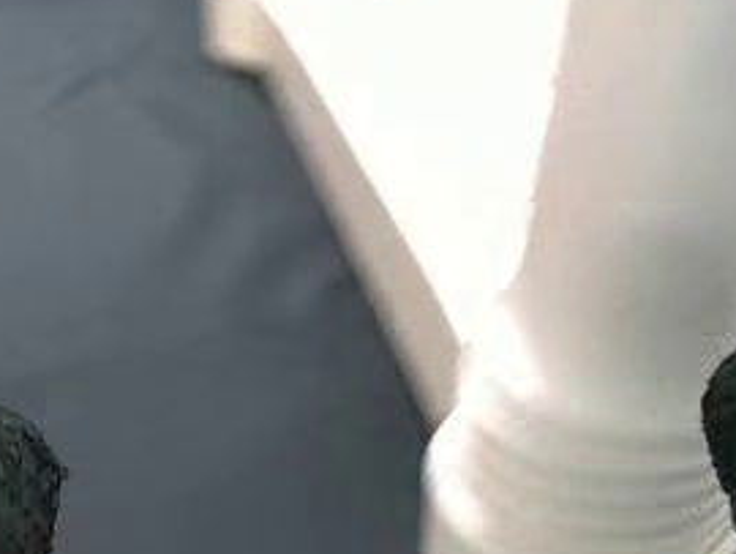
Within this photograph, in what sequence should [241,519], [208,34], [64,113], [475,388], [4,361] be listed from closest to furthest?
[475,388], [241,519], [4,361], [64,113], [208,34]

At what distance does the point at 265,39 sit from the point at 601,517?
317mm

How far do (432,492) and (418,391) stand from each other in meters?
0.08

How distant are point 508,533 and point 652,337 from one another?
0.05 meters

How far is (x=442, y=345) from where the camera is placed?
265mm

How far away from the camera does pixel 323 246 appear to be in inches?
13.89

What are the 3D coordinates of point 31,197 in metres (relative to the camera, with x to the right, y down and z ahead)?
(-0.113, -0.026, 0.368)

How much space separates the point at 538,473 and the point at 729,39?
78 mm

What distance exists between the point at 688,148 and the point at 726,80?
1.1 cm

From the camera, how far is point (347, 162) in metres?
0.35

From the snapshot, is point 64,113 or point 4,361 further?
point 64,113

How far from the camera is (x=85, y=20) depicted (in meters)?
0.52

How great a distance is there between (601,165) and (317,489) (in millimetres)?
120

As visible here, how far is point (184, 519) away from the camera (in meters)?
0.24

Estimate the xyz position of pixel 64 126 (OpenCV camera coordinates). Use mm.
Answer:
(-114, -56, 416)

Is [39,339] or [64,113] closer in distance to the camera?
[39,339]

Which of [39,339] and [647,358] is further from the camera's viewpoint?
[39,339]

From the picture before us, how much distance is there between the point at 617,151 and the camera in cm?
16.4

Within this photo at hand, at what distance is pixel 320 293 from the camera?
0.33 metres

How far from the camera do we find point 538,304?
0.18 m

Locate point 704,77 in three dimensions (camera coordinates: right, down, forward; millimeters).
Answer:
(46, -27, 155)

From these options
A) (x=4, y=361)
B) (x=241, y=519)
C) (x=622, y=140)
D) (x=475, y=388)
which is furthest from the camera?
(x=4, y=361)

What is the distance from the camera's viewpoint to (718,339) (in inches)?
7.01
